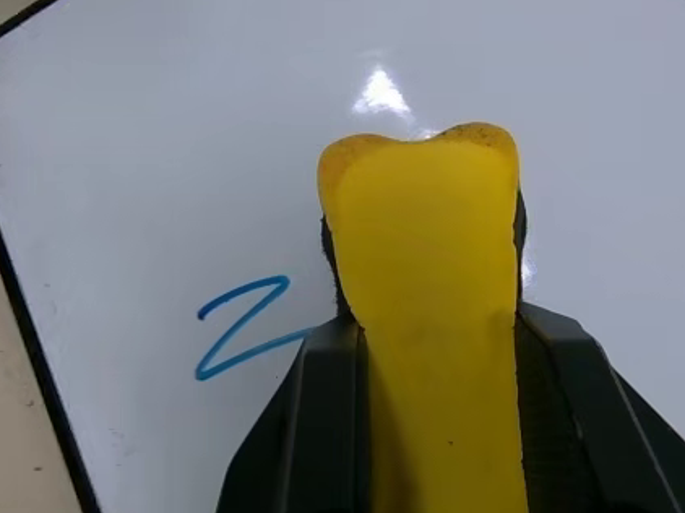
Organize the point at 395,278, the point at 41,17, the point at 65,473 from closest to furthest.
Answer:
1. the point at 395,278
2. the point at 65,473
3. the point at 41,17

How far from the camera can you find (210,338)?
174 millimetres

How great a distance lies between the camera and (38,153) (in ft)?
0.676

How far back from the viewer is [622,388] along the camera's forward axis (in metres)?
0.073

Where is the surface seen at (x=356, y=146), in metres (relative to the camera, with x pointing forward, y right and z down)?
(0.102, 0.002, -0.017)

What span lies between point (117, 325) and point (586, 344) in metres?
0.139

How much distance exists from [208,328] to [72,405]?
1.73 inches

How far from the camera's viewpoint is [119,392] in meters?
0.176

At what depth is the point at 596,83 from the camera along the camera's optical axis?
167 millimetres

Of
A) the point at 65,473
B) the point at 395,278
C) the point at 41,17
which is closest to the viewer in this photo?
the point at 395,278

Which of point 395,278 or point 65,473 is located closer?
point 395,278

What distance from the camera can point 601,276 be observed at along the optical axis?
0.502 ft

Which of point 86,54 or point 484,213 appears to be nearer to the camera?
point 484,213

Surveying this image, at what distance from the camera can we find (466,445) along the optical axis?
90mm

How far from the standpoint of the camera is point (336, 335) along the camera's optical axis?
0.092 m

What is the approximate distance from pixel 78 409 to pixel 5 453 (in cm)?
2.1

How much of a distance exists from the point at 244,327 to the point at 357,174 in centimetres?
8.5

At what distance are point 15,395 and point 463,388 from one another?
0.141 m

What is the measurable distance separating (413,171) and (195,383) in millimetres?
100

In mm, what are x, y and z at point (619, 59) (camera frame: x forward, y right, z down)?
(167, 73, -52)

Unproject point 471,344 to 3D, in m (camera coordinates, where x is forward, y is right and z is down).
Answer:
(0.093, 0.019, 0.013)

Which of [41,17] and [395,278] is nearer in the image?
[395,278]

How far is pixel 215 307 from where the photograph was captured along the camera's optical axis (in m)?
0.176
